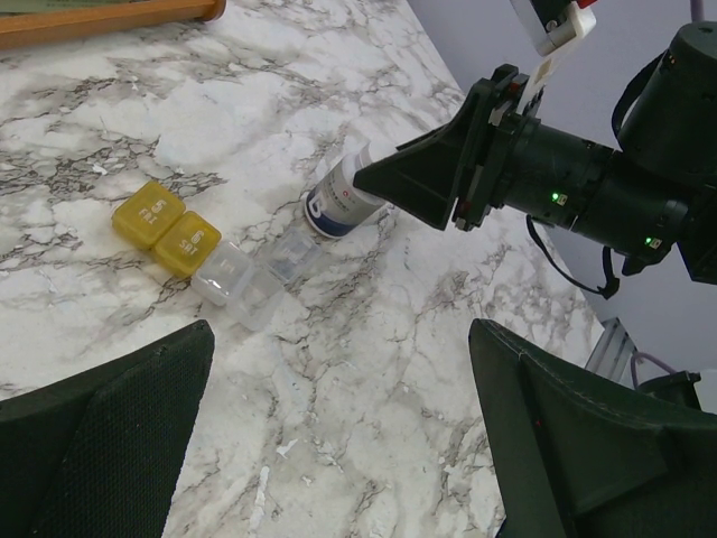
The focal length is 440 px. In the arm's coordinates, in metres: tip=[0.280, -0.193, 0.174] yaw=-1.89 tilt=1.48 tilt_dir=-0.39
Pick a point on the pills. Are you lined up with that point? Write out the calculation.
Pills: at (166, 228)
Where the gripper would land, going straight down: (180, 427)
Error right in the image ≈ -0.043 m
Error up in the image ≈ 0.110 m
Image right, in the arm's axes = (cos(yaw), sin(yaw)) = (cos(-1.89), sin(-1.89)) = (-0.314, -0.949)
Image up, in the arm's axes = (-sin(yaw), cos(yaw)) = (0.949, -0.314)
Move = error right · image right + error up · image up = -0.043 · (-0.314, -0.949) + 0.110 · (0.949, -0.314) = (0.118, 0.006) m
Goal = tip + move = (0.280, -0.193) + (0.118, 0.006) = (0.398, -0.187) m
Distance to move = √(0.118² + 0.006²) = 0.118 m
Lined up (within 0.02 m)? 0.118 ≥ 0.02, so no
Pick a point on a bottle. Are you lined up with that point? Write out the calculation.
Bottle: at (340, 205)
Where the gripper would land, going straight down: (180, 427)
Error right in the image ≈ 0.077 m
Error up in the image ≈ 0.180 m
Image right, in the arm's axes = (cos(yaw), sin(yaw)) = (cos(-1.89), sin(-1.89)) = (-0.314, -0.949)
Image up, in the arm's axes = (-sin(yaw), cos(yaw)) = (0.949, -0.314)
Move = error right · image right + error up · image up = 0.077 · (-0.314, -0.949) + 0.180 · (0.949, -0.314) = (0.147, -0.130) m
Goal = tip + move = (0.280, -0.193) + (0.147, -0.130) = (0.427, -0.323) m
Distance to move = √(0.147² + (-0.130)²) = 0.196 m
Lined up (within 0.02 m)? 0.196 ≥ 0.02, so no
